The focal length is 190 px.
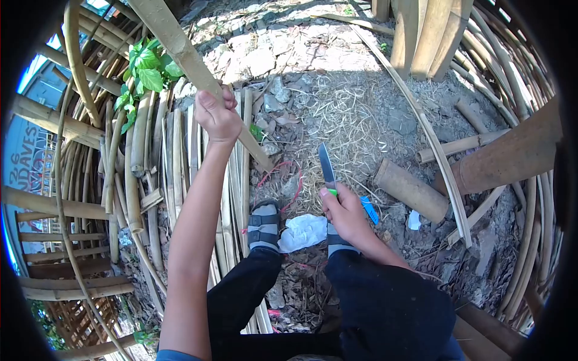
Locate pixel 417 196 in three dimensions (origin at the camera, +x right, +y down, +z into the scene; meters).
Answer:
(0.372, 0.031, 0.427)

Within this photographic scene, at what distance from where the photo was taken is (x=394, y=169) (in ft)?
1.498

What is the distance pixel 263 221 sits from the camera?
0.539m

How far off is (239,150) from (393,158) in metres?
0.523

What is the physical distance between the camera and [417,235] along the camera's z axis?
47.8 cm

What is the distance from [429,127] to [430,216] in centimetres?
26.3

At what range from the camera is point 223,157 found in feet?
0.986

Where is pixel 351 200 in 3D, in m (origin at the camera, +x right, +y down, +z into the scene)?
(0.114, 0.026, 0.308)

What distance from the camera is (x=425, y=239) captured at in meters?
0.466

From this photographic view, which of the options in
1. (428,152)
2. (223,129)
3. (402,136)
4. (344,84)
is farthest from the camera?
(344,84)

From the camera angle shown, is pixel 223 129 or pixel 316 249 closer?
pixel 223 129

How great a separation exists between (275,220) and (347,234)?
297mm

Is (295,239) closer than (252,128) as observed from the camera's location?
Yes

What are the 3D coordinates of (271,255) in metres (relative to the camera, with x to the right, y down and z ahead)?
(-0.040, 0.198, 0.494)

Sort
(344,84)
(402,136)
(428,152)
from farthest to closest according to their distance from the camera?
(344,84)
(402,136)
(428,152)

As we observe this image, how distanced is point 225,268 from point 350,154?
576mm

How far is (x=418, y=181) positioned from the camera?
0.435 m

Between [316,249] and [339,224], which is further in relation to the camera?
[316,249]

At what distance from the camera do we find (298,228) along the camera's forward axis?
0.556 meters

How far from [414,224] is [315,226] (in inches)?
12.84

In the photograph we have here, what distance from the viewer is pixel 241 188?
61.8cm

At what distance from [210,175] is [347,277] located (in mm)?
309

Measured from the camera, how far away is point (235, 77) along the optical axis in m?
0.746
